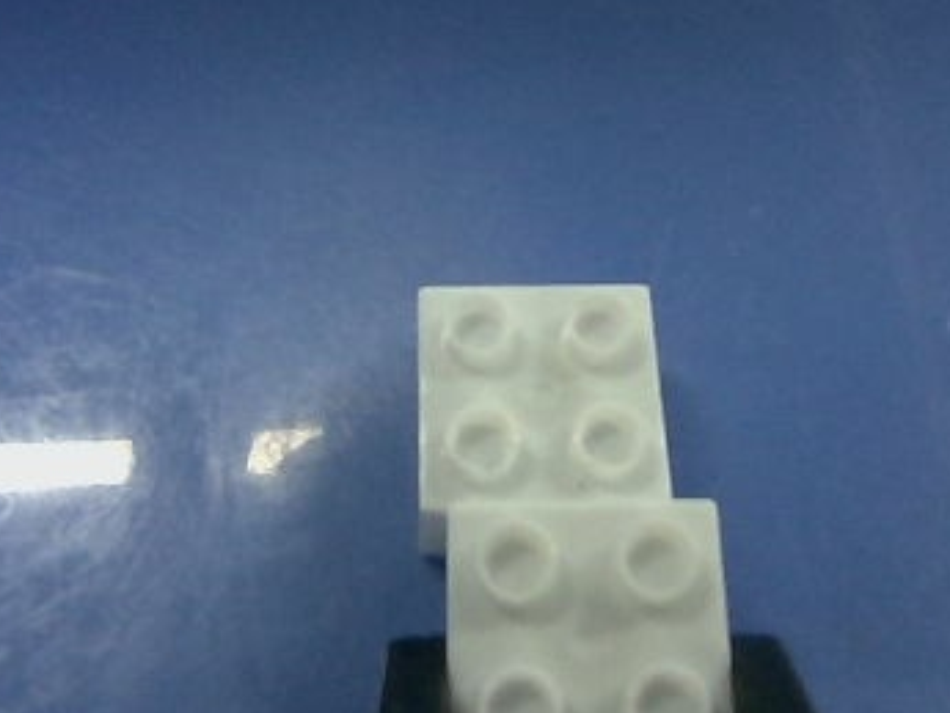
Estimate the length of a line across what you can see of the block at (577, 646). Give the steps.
Physical span ≈ 3.1 cm
Opposite edges: (447, 649), (728, 644)
Span in pixels = sqrt((728 - 447)^2 + (649 - 644)^2) = 281 px
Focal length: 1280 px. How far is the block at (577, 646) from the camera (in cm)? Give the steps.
Distance = focal length * physical span / span in pixels = 1280 * 3.1 / 281 = 14.1 cm
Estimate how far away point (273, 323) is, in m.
0.193
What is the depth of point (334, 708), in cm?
16.5
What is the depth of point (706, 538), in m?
0.148
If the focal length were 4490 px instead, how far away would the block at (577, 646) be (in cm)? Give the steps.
Distance = focal length * physical span / span in pixels = 4490 * 3.1 / 281 = 49.5 cm
